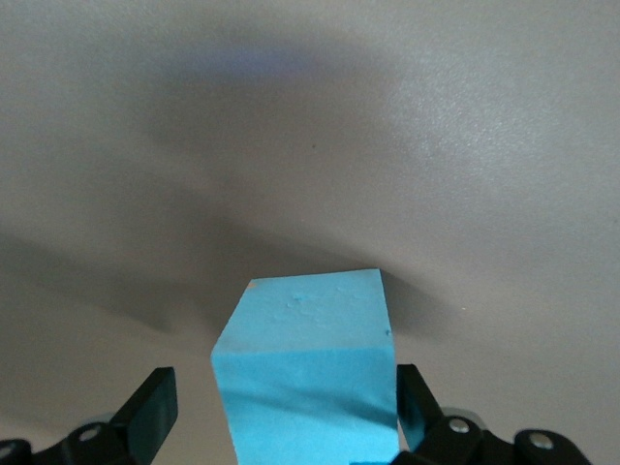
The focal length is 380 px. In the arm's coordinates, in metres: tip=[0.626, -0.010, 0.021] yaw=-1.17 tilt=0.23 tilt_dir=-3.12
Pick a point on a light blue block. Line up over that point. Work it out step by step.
Light blue block: pixel (304, 363)
Going straight down, the gripper lands at: (287, 370)
Error right in the picture ≈ 0.011 m
Error up in the picture ≈ 0.029 m
Picture right, in the arm's axes = (cos(yaw), sin(yaw)) = (cos(-1.17), sin(-1.17)) = (0.390, -0.921)
Picture up, in the arm's axes = (-sin(yaw), cos(yaw)) = (0.921, 0.390)
Move = error right * picture right + error up * picture up = 0.011 * (0.390, -0.921) + 0.029 * (0.921, 0.390) = (0.031, 0.001) m
Target = tip + move = (0.626, -0.010) + (0.031, 0.001) = (0.657, -0.009) m
Length of the move = sqrt(0.031^2 + 0.001^2) = 0.031 m
Lined up to begin with (within 0.02 m)? 0.031 >= 0.02, so no
